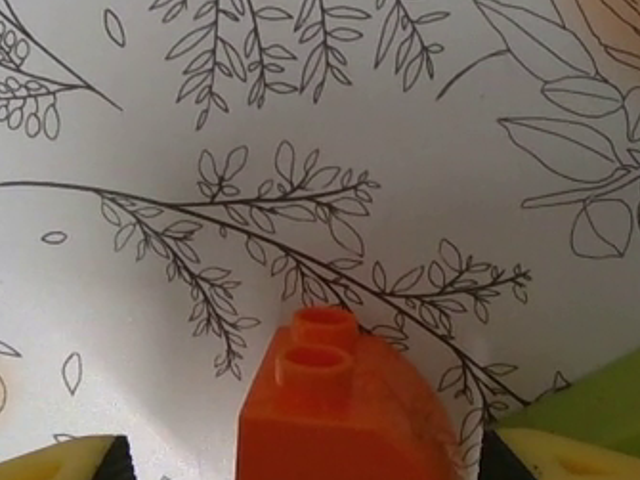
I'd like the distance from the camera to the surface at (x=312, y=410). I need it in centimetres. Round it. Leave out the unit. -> 9
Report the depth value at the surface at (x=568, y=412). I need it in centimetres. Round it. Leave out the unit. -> 11
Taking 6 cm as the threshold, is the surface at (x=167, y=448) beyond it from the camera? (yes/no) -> Yes
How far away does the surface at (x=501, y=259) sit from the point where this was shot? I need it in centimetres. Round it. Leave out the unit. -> 11
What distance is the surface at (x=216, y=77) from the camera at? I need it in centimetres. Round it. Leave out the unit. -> 11
